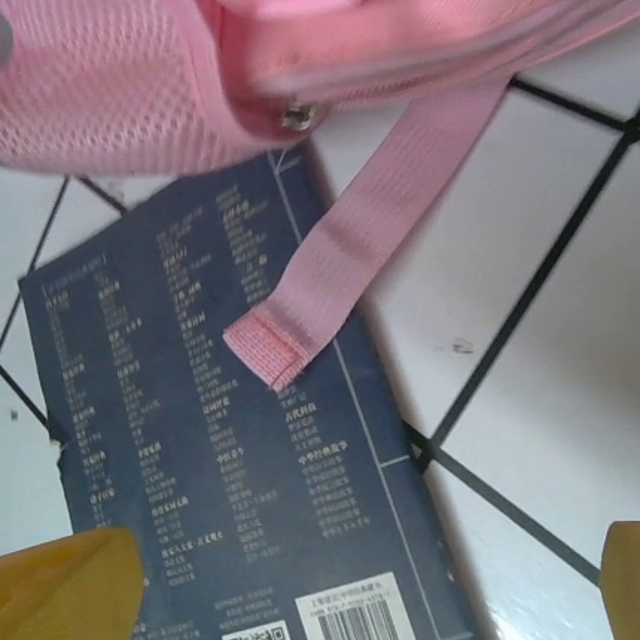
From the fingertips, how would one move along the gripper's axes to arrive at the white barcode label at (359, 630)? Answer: 0.001 m left, then 0.078 m down, then 0.046 m forward.
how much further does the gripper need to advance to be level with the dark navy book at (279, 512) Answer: Roughly 0.070 m.
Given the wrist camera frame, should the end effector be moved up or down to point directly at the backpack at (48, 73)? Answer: Up.
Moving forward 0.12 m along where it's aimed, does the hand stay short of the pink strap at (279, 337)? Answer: No.
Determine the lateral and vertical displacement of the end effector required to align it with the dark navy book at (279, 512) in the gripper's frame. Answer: 0.026 m left, then 0.056 m down.
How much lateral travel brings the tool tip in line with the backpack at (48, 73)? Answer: 0.085 m left.
